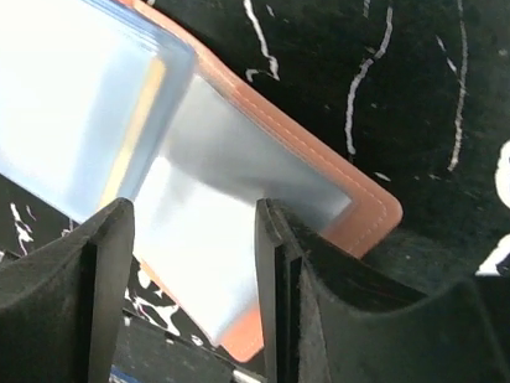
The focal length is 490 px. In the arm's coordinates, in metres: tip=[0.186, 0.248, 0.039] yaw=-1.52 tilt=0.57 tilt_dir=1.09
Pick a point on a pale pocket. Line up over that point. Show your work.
Pale pocket: pixel (233, 179)
Where the gripper would land: (211, 186)
Offset right in the image ≈ 0.007 m
Offset up in the image ≈ 0.006 m
Image right, in the arm's axes = (cos(yaw), sin(yaw)) = (cos(-1.52), sin(-1.52)) = (0.051, -0.999)
Image up, in the arm's axes = (-sin(yaw), cos(yaw)) = (0.999, 0.051)
Move = offset right × image right + offset up × image up = 0.007 × (0.051, -0.999) + 0.006 × (0.999, 0.051) = (0.006, -0.007) m
New position = tip + move = (0.186, 0.248) + (0.006, -0.007) = (0.192, 0.241) m
Distance to move = √(0.006² + (-0.007)²) = 0.009 m
Lined up already (within 0.02 m)? 0.009 < 0.02, so yes
